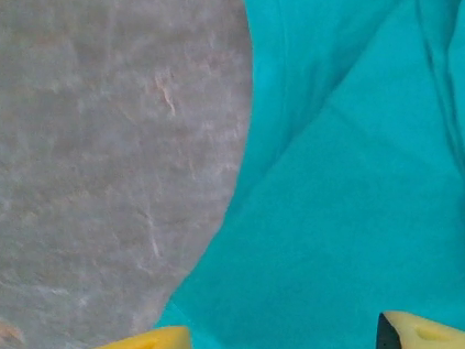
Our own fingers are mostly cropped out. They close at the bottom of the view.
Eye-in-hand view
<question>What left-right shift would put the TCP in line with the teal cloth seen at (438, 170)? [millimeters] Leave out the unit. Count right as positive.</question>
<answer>64</answer>
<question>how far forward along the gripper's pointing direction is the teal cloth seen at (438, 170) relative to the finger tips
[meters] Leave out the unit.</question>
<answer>0.094</answer>
